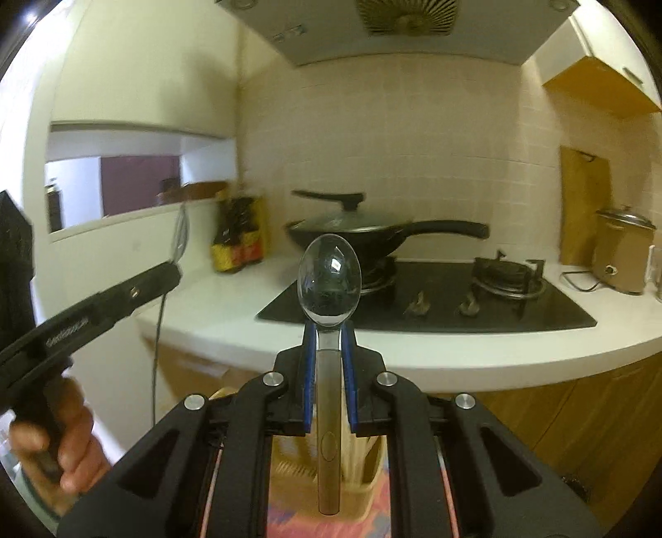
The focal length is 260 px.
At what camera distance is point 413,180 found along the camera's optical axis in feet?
2.601

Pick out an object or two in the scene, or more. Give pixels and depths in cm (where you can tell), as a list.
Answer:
- cooker pot [625,257]
- floral tablecloth [290,522]
- black hob [435,302]: 49.2 cm

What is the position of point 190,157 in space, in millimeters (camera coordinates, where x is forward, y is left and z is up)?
(965, 638, 517)

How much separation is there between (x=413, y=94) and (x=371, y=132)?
21.5cm

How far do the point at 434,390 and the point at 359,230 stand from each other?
31.4 cm

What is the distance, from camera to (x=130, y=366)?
0.473m

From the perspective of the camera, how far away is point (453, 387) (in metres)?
0.316

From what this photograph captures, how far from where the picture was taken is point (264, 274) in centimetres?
77.8

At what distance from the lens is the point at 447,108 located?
675 millimetres

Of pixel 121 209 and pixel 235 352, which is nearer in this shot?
pixel 235 352

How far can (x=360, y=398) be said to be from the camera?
0.240 feet

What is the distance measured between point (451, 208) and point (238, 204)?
734 millimetres

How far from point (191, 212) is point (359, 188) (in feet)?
1.872

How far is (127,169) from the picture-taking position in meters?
1.109

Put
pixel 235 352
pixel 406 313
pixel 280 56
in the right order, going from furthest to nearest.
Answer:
pixel 280 56 > pixel 406 313 > pixel 235 352

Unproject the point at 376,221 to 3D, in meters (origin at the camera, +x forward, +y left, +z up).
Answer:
(0.519, -0.099, 0.100)

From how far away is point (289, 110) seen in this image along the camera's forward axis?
2.699 feet

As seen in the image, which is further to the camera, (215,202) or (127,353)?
(215,202)
